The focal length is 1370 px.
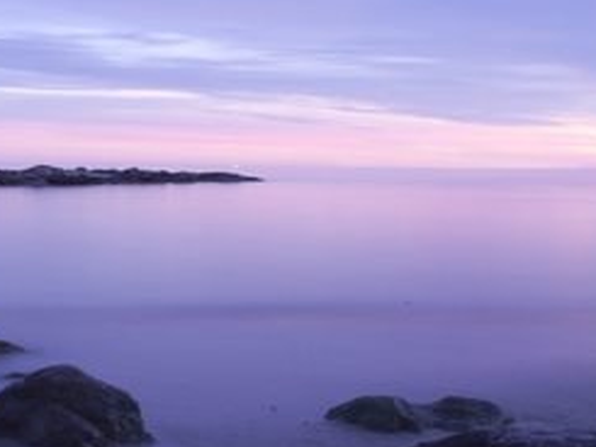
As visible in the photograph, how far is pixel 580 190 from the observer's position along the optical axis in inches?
2182

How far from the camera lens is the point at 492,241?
2680 cm

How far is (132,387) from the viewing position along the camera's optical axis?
34.6 ft

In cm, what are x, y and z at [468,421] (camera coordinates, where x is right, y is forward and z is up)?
(108, 902, -128)

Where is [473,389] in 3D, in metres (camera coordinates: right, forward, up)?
(1.39, 11.26, -1.35)

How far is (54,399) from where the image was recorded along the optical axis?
7.75m

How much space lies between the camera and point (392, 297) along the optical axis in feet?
58.7

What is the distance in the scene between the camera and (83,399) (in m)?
7.78

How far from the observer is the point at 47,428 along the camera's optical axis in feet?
24.6

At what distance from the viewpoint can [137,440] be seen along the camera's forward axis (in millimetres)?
7869

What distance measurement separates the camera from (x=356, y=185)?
5754 centimetres
